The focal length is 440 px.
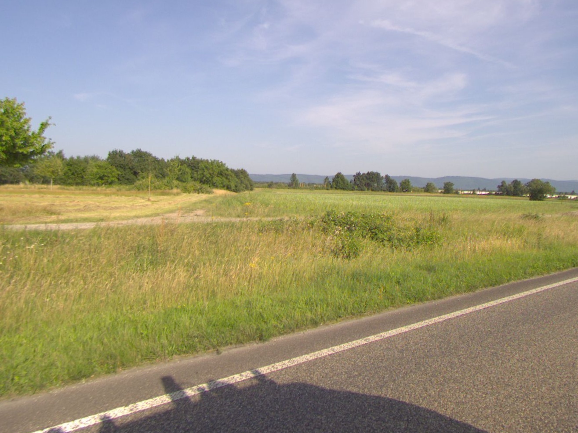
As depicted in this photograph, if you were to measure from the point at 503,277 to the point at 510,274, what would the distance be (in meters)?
0.41

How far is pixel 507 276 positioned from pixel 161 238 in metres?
7.72

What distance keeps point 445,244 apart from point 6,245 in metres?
11.9

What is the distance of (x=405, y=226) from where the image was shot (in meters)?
16.1

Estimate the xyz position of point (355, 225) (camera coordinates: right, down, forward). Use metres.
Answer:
(2.20, 0.28, 14.59)

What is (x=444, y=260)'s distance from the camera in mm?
10440

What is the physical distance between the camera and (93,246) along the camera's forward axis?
8.21 m

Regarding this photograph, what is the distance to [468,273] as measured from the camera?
27.6 ft

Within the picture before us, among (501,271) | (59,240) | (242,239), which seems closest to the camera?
(59,240)

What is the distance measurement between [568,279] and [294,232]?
6924mm

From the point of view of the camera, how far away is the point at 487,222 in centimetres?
1915

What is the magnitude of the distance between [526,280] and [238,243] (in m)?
6.62

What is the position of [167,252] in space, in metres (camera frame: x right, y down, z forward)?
(-2.67, 0.77, 9.54)

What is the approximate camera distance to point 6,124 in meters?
15.9

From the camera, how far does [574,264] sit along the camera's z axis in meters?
10.8

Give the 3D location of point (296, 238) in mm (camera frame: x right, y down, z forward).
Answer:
(196, 609, 12589)

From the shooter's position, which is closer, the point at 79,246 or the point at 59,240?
the point at 59,240

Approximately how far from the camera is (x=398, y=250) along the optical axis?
13704mm

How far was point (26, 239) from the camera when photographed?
362 inches

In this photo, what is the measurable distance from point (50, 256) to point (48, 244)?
3.10ft

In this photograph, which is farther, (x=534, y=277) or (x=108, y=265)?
(x=534, y=277)

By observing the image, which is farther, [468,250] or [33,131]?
[33,131]

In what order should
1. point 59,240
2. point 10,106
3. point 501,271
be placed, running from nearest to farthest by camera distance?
point 59,240
point 501,271
point 10,106
